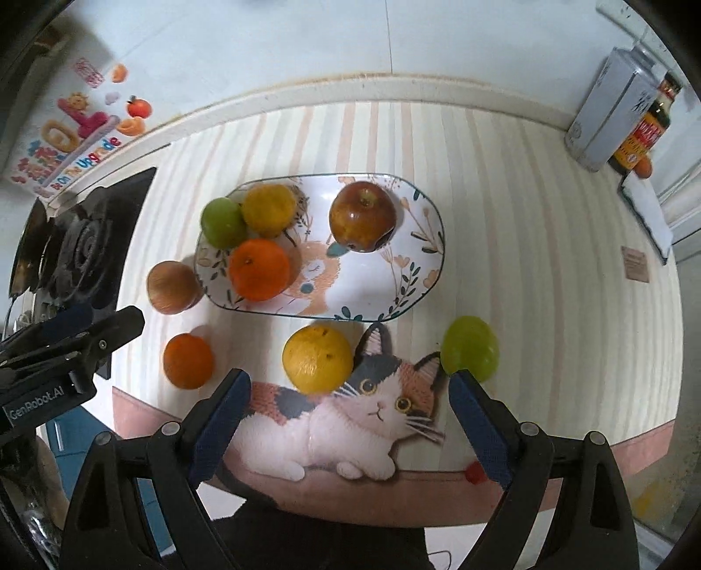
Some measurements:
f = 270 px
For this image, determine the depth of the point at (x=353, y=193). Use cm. 22.7 cm
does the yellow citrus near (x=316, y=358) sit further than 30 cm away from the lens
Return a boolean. false
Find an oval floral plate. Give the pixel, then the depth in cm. (x=421, y=272), 25.3 cm
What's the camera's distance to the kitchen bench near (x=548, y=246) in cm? 25.2 cm
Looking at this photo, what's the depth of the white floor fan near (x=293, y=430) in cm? not in frame
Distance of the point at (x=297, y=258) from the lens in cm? 28.6 cm
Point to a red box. not in frame
